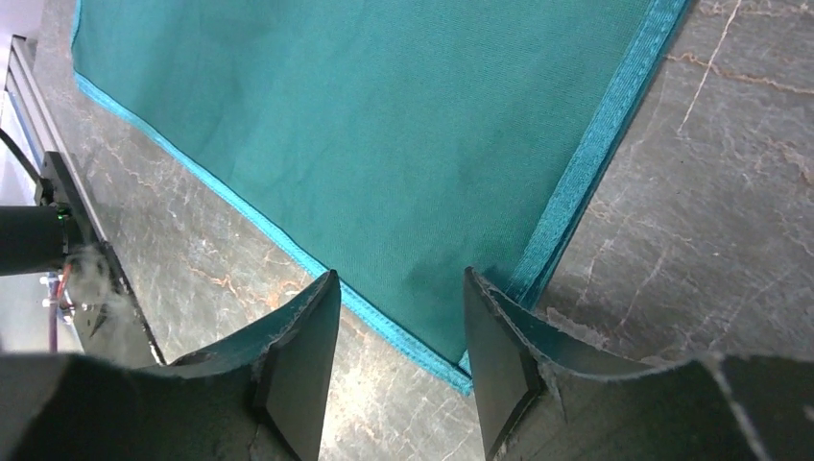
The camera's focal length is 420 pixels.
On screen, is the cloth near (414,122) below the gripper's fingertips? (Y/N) N
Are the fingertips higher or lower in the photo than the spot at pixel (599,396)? higher
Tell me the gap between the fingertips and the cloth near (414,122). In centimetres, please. 6.5 centimetres
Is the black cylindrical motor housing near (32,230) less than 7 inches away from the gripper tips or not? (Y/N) N
